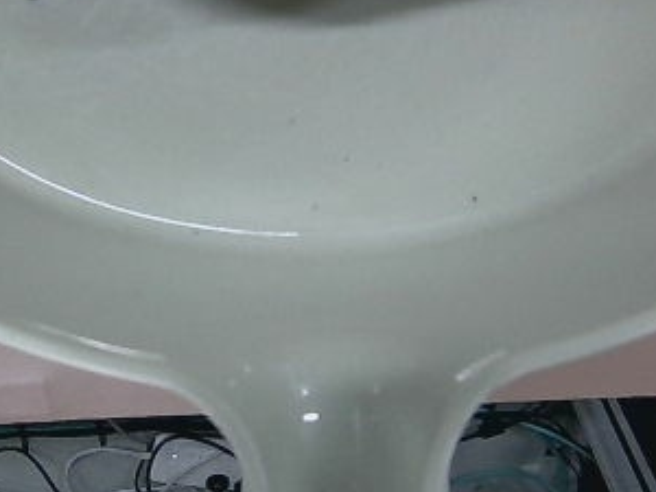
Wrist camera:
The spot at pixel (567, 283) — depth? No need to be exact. 16 centimetres.
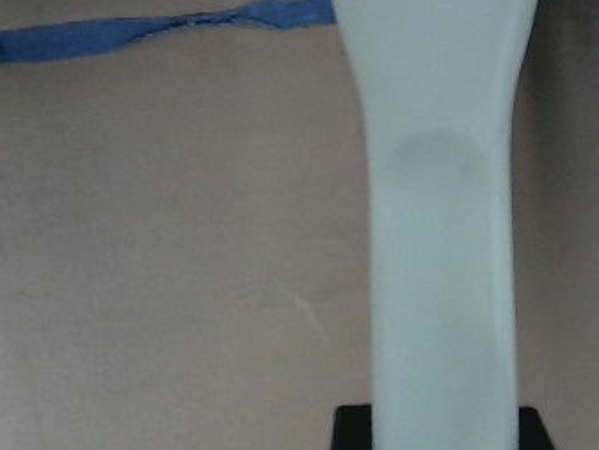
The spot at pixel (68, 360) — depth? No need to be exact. 27 centimetres.
